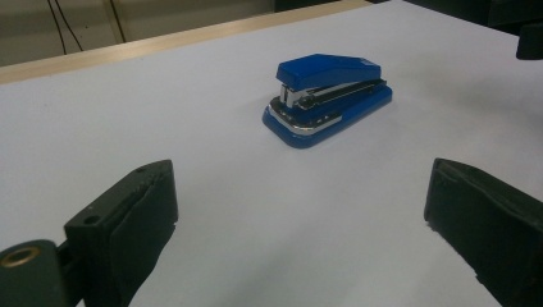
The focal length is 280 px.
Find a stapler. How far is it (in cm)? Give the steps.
Pixel: (334, 88)
Opposite edges: (264, 121), (373, 63)
Span in pixels = √((373 - 264)² + (121 - 63)²) = 123 px
Actual span ≈ 11.3 cm
Distance from the camera = focal length · actual span / span in pixels = 280 · 11.3 / 123 = 25.7 cm
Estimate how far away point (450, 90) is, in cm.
30.7
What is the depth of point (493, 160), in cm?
22.9
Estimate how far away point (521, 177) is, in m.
0.218
